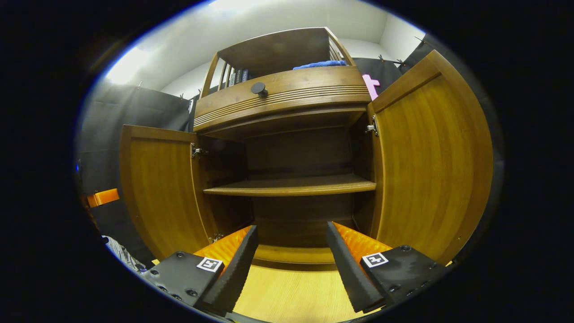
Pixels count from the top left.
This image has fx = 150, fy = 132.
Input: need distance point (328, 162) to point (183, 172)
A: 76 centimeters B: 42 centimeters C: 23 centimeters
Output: C
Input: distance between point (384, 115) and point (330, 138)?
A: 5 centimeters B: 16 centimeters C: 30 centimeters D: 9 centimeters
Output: B
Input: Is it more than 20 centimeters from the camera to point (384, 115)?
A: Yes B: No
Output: B
